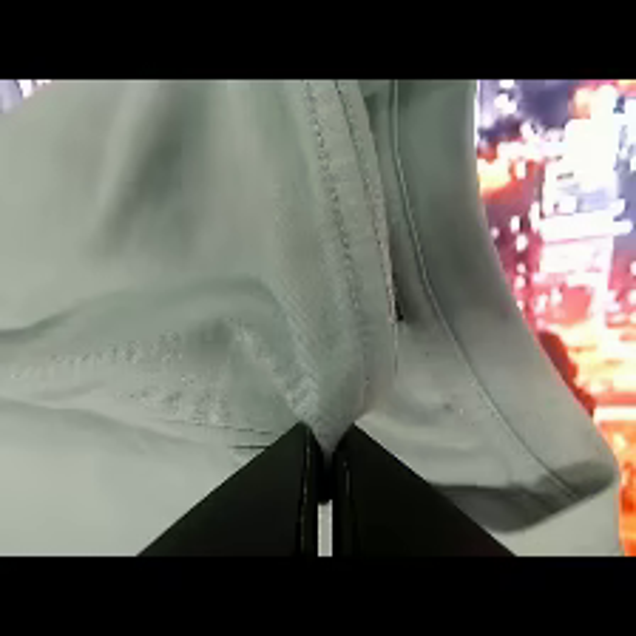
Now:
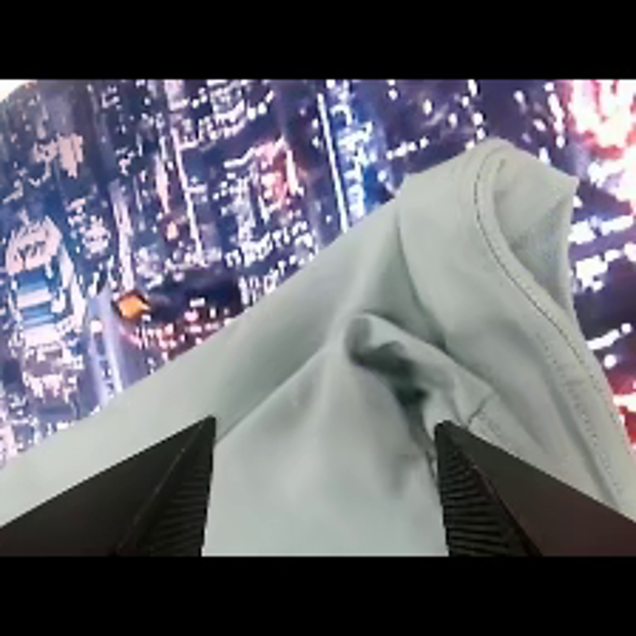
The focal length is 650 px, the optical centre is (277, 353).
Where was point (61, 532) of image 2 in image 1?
on the gripper
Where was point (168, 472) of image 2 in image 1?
on the gripper
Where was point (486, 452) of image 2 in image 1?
on the gripper
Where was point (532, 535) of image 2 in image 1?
on the gripper
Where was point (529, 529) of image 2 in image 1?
on the gripper
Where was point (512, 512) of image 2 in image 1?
on the gripper
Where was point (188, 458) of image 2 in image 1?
on the gripper
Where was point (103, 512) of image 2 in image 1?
on the gripper
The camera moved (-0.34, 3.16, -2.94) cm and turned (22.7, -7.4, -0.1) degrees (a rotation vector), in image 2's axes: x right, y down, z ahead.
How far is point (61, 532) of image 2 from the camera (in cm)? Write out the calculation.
In image 1: it moves with the camera, so can't triangulate
Depth ≈ 10.9 cm
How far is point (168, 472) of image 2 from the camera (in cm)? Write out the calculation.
In image 1: it moves with the camera, so can't triangulate
Depth ≈ 13.7 cm
